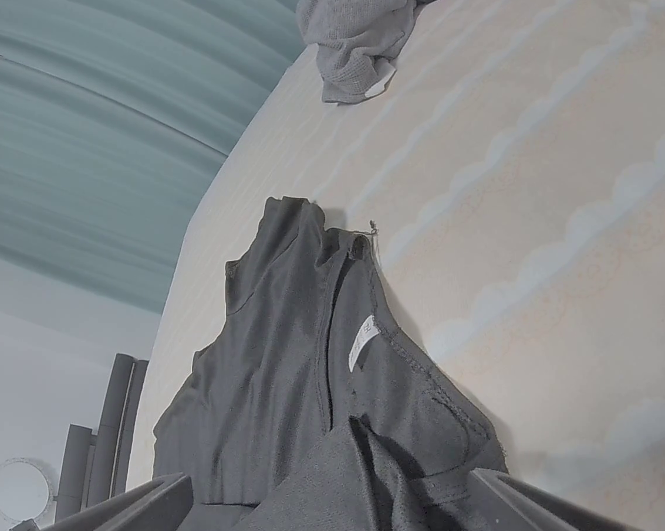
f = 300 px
1. the spot at pixel (232, 254) vs the spot at pixel (248, 490), which is further away
The spot at pixel (232, 254).
2. For this photo, is the spot at pixel (483, 146) or the spot at pixel (207, 107) closer to the camera?
The spot at pixel (483, 146).
3. What distance separates the spot at pixel (424, 417) from the camera? Round it. Don't use digits.
Five inches.
4. In this photo, does the spot at pixel (226, 215) lie less than 40 inches from the point the shot was taken from? Write 1 for yes and 0 for no.
1
5. What distance is the spot at pixel (111, 414) from the camera at? Round it. Don't use digits.
Sixty-six inches.
6. Distance of the spot at pixel (226, 215) relative to the spot at pixel (424, 417)? Round it. Don't use digits.
Twenty-six inches.
7. Taking depth into account, what's the distance between the spot at pixel (483, 146) and the spot at pixel (207, 107)? Round it. Don't use digits.
Sixty-two inches.
